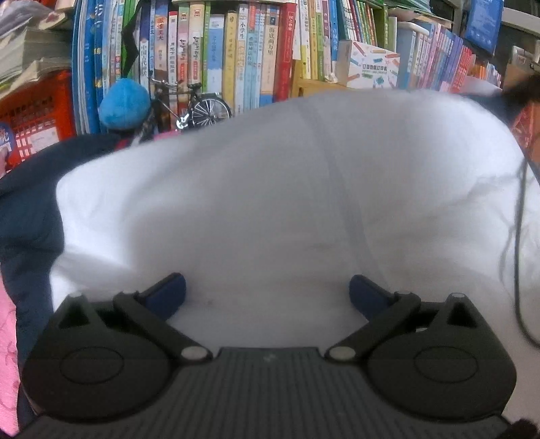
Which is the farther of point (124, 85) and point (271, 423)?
point (124, 85)

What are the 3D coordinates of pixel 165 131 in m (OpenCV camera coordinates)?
(-0.160, -0.132, 0.348)

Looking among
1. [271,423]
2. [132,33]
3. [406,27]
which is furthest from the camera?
[406,27]

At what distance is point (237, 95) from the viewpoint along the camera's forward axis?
15.50 inches

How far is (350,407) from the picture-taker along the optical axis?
0.041m

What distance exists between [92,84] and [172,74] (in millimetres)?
129

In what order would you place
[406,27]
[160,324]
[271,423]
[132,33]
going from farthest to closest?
1. [406,27]
2. [132,33]
3. [160,324]
4. [271,423]

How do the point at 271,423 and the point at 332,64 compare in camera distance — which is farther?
the point at 332,64

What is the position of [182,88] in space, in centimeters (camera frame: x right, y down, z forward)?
(-13.8, -20.5, 34.8)

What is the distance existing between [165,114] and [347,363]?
1.295 ft

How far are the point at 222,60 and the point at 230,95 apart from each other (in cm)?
6.4

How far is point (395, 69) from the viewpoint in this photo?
1.263 feet

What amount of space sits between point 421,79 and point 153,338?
62.7cm

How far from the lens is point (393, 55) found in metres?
0.368

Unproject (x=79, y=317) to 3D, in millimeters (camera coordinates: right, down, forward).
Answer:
(-73, 39, 71)

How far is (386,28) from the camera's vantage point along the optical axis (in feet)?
1.245

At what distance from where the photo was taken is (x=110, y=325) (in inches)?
3.00

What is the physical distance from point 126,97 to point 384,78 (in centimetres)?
44.6

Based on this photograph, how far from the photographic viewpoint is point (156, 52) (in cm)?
29.6

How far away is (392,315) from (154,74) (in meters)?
0.417

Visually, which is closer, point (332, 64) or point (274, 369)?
point (274, 369)

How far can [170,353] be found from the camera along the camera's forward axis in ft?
0.202

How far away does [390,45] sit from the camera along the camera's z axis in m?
0.399
